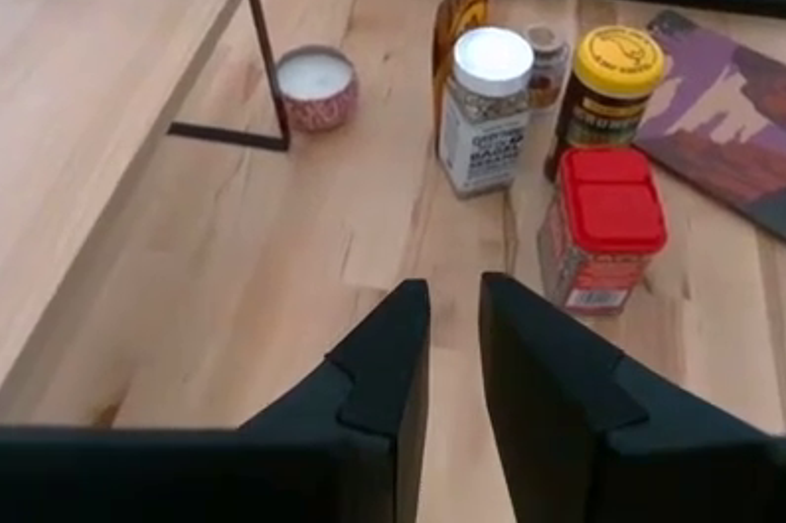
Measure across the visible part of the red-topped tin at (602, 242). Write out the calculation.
True size ≈ 9.4 cm
Endpoints: (602, 149), (602, 312)
Apparent size = 312 - 149 = 163 px
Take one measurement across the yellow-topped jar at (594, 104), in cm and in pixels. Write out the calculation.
True size ≈ 4.6 cm
Endpoints: (563, 96), (641, 117)
Apparent size = √((641 - 563)² + (117 - 96)²) = 81 px
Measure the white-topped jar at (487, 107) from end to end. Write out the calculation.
True size ≈ 10.9 cm
Endpoints: (474, 194), (499, 28)
Apparent size = √((499 - 474)² + (194 - 28)²) = 168 px
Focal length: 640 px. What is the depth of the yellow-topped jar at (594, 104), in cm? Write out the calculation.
Depth = focal length × true size / apparent size = 640 × 4.6 / 81 = 36.3 cm
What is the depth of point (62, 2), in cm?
32.5
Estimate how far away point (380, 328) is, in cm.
8.4
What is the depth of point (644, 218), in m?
0.32
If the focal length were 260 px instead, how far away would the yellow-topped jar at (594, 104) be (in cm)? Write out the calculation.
Depth = focal length × true size / apparent size = 260 × 4.6 / 81 = 14.8 cm
